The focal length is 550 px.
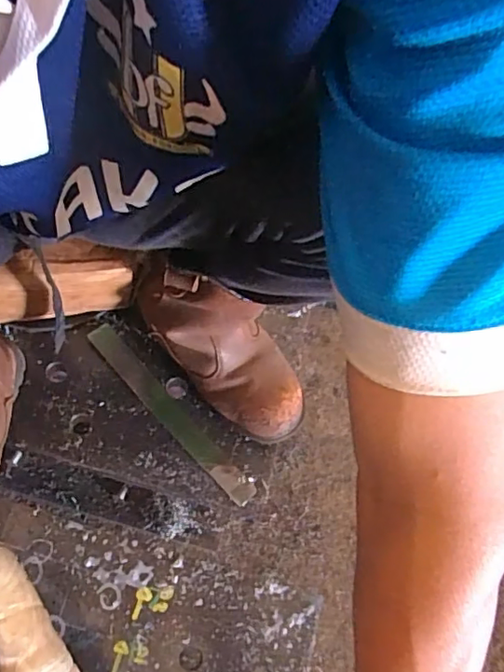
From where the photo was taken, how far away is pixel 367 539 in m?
0.27

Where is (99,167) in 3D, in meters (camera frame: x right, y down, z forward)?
(-0.091, -0.092, 0.328)

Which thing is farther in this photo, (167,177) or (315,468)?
(315,468)

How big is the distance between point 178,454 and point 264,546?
828mm

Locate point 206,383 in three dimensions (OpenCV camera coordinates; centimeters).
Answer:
(-5.7, 6.1, 62.5)

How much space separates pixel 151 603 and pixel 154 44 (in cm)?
52.1

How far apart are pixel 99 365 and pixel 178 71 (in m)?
0.48

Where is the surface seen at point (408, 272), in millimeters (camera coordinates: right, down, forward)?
(50, -18, 199)

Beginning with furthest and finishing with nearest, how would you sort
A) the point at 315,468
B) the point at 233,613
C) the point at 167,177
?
the point at 315,468 > the point at 233,613 > the point at 167,177

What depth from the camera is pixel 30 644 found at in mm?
402

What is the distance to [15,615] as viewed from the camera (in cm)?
40.6

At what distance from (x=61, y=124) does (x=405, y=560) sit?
24.7cm

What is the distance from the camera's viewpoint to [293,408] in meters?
0.62

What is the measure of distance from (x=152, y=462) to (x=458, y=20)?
20.82 inches

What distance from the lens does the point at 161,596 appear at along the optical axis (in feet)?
1.82

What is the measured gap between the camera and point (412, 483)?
23.5 cm

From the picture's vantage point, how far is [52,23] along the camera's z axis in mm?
185

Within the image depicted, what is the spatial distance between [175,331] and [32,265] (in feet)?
0.54

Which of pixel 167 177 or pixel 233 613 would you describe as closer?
pixel 167 177

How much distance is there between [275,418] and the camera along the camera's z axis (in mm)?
610

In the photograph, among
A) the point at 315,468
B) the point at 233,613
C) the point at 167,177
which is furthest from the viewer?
the point at 315,468

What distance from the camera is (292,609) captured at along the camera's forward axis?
1.892 feet
